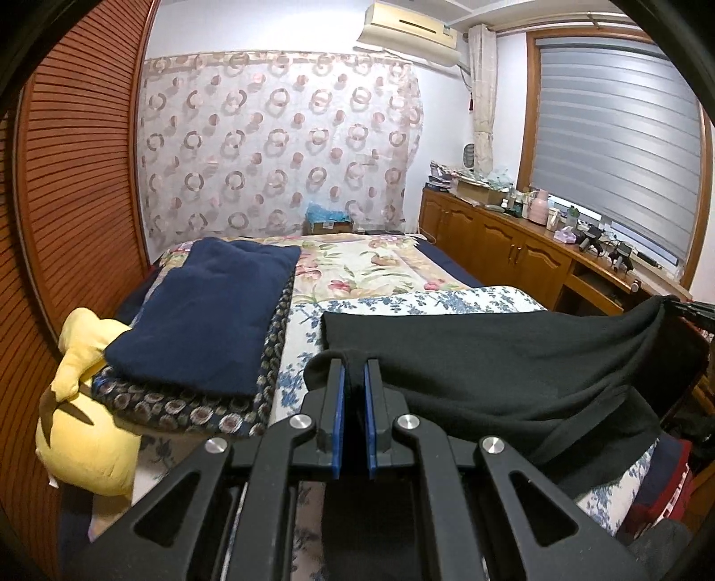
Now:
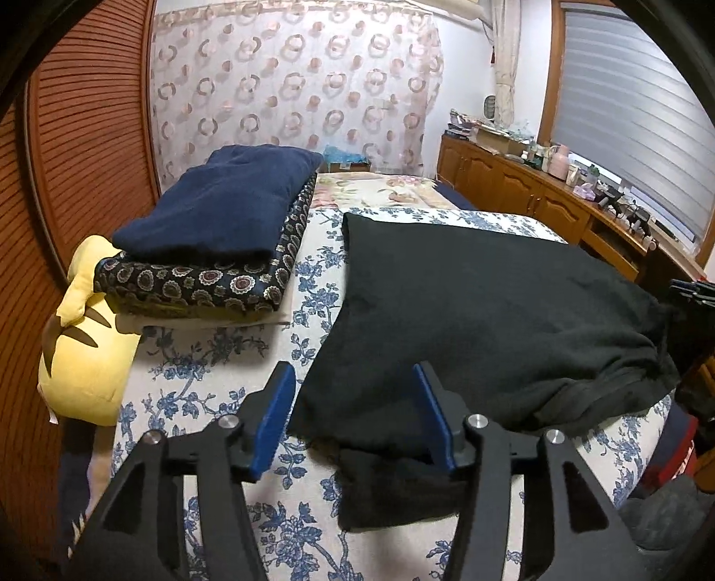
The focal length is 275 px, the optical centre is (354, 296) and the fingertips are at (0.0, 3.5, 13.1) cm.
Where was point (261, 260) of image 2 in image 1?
[244, 398]
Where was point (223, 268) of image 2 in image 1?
[212, 404]
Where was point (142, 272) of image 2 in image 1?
[139, 403]
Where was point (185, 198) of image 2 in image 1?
[169, 315]
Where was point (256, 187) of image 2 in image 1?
[234, 318]
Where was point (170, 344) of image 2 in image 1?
[169, 454]
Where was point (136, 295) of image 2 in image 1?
[134, 418]
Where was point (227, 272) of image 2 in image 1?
[215, 410]
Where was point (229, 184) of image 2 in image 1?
[208, 311]
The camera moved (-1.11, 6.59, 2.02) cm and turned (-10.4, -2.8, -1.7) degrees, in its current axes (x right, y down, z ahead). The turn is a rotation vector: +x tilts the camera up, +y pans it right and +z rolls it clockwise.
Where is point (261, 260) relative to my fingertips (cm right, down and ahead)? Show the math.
Same point in image 1: (244, 398)
Lens distortion: too large to triangulate
Depth by eye ≈ 18.3 cm
Right of the camera ≈ -6.5 cm
Down from the camera ≈ -2.5 cm
Offset = (right, down, depth) - fingertips = (-6.5, -2.5, 18.3) - (0.0, 3.5, 13.1) = (-6.5, -6.0, 5.2) cm
Would closing now pinch that exact spot? no
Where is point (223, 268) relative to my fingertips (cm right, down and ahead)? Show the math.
Same point in image 1: (212, 404)
Lens distortion: too large to triangulate
Depth by eye ≈ 17.5 cm
Right of the camera ≈ -9.1 cm
Down from the camera ≈ -2.0 cm
Offset = (right, down, depth) - fingertips = (-9.1, -2.0, 17.5) - (0.0, 3.5, 13.1) = (-9.1, -5.5, 4.4) cm
Would closing now pinch that exact spot? no
